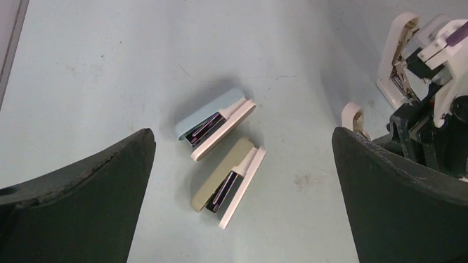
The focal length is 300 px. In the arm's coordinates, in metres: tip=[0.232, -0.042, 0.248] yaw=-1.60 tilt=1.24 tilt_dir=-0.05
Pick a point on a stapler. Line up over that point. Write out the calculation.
Stapler: at (203, 128)
Going straight down, the gripper lands at: (237, 178)
Gap right in the image ≈ -0.042 m
Gap up in the image ≈ 0.059 m
Image right, in the arm's axes = (cos(yaw), sin(yaw)) = (cos(-1.60), sin(-1.60)) = (-0.029, -1.000)
Image up, in the arm's axes = (-sin(yaw), cos(yaw)) = (1.000, -0.029)
Move = gap right × image right + gap up × image up = -0.042 × (-0.029, -1.000) + 0.059 × (1.000, -0.029) = (0.060, 0.040) m
Target = tip + move = (0.232, -0.042) + (0.060, 0.040) = (0.292, -0.002) m
Length of the move = √(0.060² + 0.040²) = 0.072 m
Lined up before moving (within 0.02 m)? 0.072 ≥ 0.02, so no
